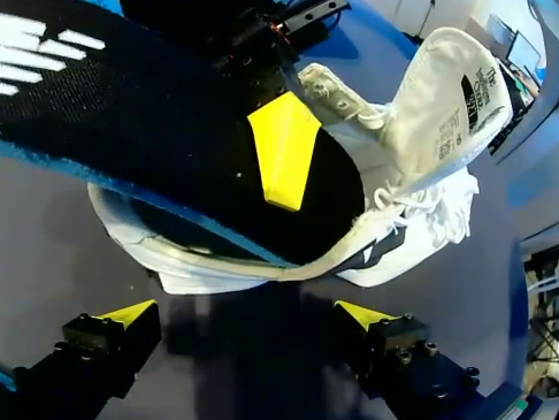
Prompt: what's the real distance the spot at pixel [244, 300] to the spot at pixel [196, 312]
Measure in millimetres.
Response: 39

Prompt: Along the viewing direction, how far away is the spot at pixel [346, 274]? Measure in millimetres.
Response: 174

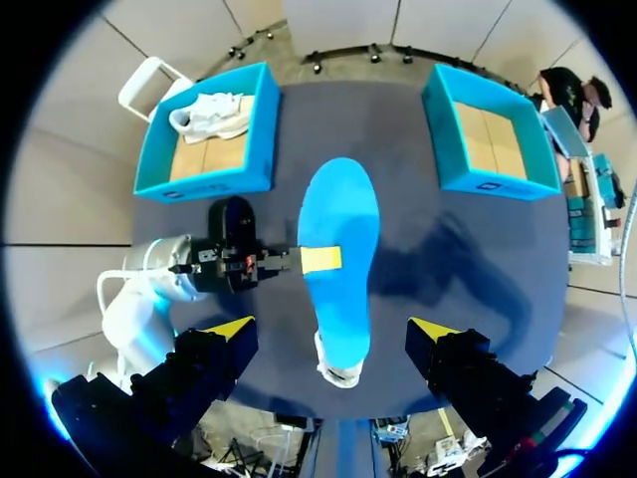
Prompt: what's the real distance the spot at pixel [333, 180] to the spot at pixel [423, 358]
Measure in millimetres.
Response: 197

Prompt: Along the viewing direction, how far away is the spot at pixel [329, 389]? Measure in millimetres.
Response: 462

